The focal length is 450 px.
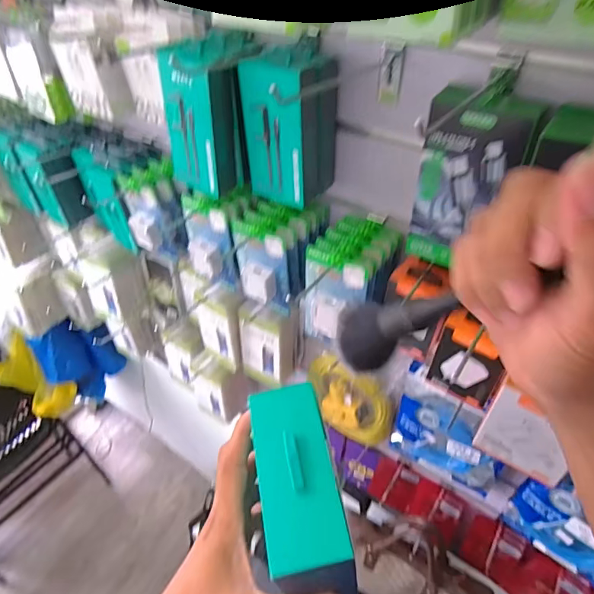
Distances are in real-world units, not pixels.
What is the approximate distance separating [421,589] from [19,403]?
4.864 ft

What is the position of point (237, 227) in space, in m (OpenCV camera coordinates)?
(-0.078, -0.092, 0.587)

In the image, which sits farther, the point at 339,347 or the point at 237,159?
the point at 237,159

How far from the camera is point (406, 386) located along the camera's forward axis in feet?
2.358

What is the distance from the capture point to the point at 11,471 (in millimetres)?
1674

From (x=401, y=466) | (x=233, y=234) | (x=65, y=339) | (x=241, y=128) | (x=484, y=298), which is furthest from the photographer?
(x=65, y=339)

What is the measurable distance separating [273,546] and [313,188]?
0.406 metres

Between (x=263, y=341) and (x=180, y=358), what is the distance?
314 millimetres

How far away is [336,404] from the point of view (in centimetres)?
83.2

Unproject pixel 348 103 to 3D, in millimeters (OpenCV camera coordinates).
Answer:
(59, -221, 509)

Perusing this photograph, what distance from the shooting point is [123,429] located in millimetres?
2124

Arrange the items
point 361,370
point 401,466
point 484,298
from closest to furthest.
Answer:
point 484,298 < point 361,370 < point 401,466

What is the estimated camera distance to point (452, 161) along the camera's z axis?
16.43 inches

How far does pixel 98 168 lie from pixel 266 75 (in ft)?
1.288

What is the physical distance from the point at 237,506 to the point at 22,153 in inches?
30.08

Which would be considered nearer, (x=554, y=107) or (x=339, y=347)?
(x=339, y=347)

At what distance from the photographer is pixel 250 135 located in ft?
1.709

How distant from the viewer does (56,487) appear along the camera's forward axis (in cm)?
178.3

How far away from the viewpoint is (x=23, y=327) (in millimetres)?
1200

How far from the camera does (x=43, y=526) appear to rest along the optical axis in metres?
1.735

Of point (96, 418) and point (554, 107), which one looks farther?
point (96, 418)

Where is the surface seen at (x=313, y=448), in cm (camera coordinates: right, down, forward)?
(1.0, 9.3, 27.4)

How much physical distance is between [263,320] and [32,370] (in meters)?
1.070
